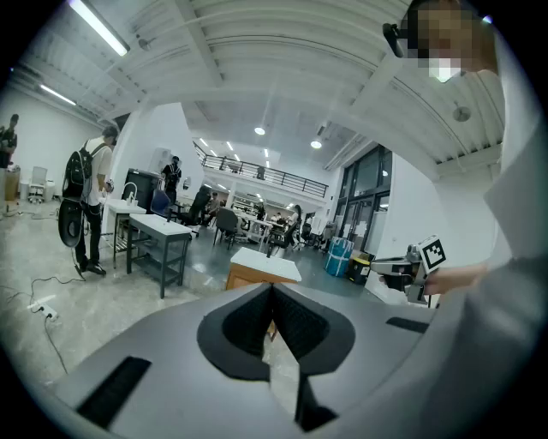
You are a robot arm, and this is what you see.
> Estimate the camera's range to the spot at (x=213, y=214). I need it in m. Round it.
4.2 m
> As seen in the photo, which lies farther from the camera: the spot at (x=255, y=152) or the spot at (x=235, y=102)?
The spot at (x=255, y=152)
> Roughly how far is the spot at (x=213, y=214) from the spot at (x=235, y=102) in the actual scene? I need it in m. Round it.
4.4 m
